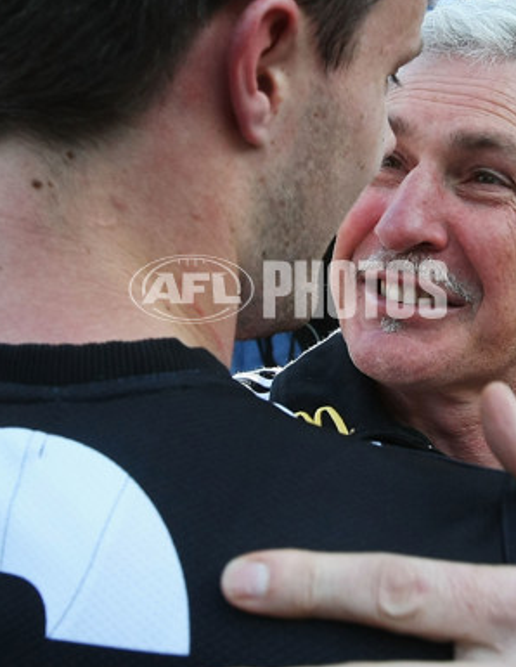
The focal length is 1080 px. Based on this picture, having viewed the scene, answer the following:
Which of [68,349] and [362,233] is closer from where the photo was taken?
[68,349]

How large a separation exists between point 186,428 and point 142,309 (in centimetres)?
16

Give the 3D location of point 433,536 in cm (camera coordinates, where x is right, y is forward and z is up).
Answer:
(15, 90, -17)

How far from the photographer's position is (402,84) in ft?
6.73

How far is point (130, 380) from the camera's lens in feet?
3.05

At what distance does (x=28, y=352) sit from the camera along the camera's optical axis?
0.94 m

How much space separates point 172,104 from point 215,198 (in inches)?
4.1

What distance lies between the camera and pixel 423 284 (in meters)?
1.96

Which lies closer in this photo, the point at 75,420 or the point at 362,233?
the point at 75,420

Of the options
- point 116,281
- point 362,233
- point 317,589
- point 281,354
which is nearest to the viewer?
point 317,589

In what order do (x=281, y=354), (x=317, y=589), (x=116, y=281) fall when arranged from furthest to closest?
(x=281, y=354) > (x=116, y=281) > (x=317, y=589)

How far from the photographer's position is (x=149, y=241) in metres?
1.05

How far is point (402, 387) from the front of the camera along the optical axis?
6.52ft

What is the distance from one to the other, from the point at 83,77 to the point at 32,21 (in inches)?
3.3

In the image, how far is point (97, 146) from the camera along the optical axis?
1031mm

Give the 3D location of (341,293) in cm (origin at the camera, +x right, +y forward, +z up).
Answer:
(16, 210, 8)

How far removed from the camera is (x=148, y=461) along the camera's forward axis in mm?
883

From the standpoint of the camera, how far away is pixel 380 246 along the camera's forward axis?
2.03m

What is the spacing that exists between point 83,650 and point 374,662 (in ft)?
0.73

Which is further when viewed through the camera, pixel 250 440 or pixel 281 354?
pixel 281 354

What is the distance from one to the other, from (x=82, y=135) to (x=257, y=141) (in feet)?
0.57

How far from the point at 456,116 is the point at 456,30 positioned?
0.20 meters

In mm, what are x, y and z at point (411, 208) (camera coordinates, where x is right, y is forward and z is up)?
(283, 1976, 231)
